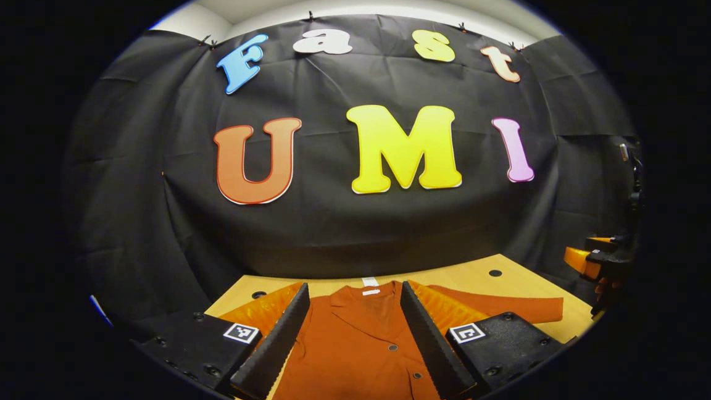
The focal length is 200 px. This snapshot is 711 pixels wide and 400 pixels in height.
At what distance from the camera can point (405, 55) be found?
1.705 feet

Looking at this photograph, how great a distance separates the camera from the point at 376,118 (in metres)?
0.509

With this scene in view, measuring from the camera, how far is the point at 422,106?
0.520 metres

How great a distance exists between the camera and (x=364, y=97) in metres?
0.511

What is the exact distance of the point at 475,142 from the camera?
529 millimetres

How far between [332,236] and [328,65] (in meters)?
0.620

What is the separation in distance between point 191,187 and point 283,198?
39.0 centimetres

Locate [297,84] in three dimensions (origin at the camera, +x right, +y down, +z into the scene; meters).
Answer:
(-0.188, -0.419, 0.514)

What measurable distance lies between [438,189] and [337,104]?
1.325 ft

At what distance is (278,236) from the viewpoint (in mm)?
546

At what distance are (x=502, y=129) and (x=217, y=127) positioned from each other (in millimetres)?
1031

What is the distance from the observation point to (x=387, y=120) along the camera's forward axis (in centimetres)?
51.0

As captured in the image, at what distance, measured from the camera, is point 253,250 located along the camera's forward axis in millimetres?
566

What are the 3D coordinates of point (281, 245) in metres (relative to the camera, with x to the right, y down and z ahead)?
(-0.224, 0.155, 0.555)

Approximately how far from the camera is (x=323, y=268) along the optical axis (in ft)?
1.888

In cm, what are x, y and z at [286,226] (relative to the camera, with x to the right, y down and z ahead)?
(-19.8, 8.7, 53.8)

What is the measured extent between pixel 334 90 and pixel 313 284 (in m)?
0.675

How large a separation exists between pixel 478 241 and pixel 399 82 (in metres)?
0.652
